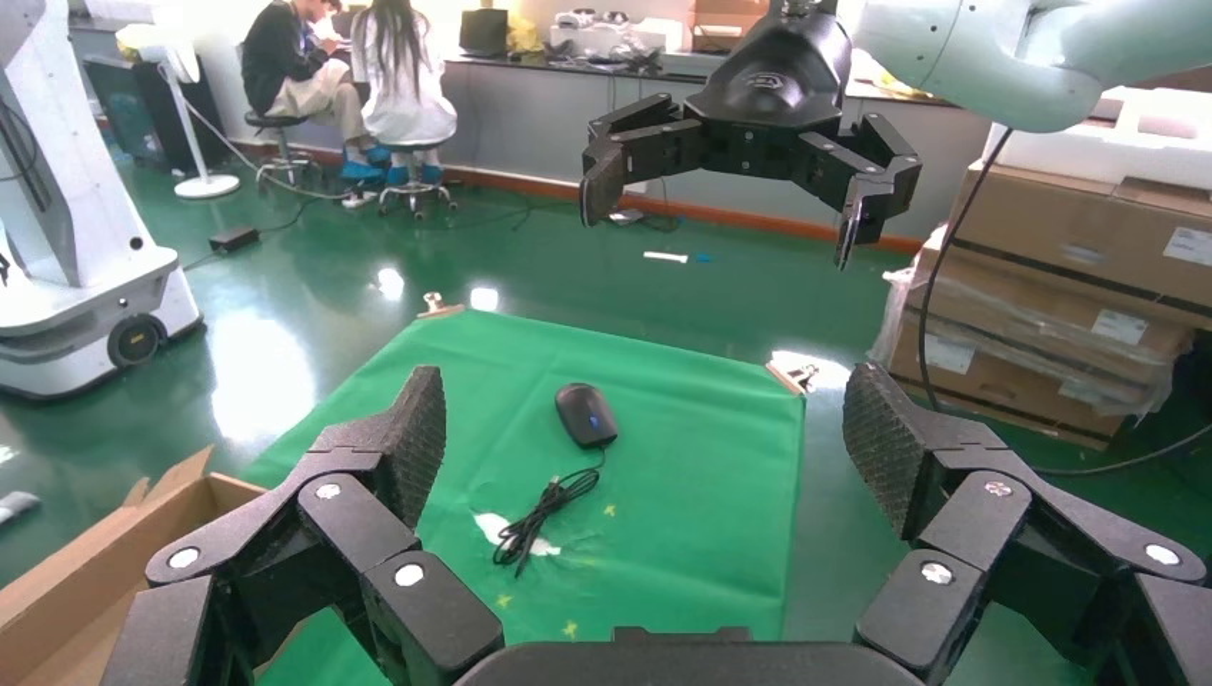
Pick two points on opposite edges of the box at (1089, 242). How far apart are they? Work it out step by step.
Real size ≈ 29.0 cm
Endpoints: (1080, 293), (1101, 183)
Size in the image = √((1101 - 1080)² + (293 - 183)²) = 112 px
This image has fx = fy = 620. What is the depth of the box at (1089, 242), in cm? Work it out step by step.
Depth = focal length · real size / size in the image = 620 · 29.0 / 112 = 160.5 cm
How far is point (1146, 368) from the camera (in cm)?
164.2
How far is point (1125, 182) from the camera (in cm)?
153.6
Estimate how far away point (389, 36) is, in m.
2.807
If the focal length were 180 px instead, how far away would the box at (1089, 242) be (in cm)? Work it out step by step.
Depth = focal length · real size / size in the image = 180 · 29.0 / 112 = 46.6 cm
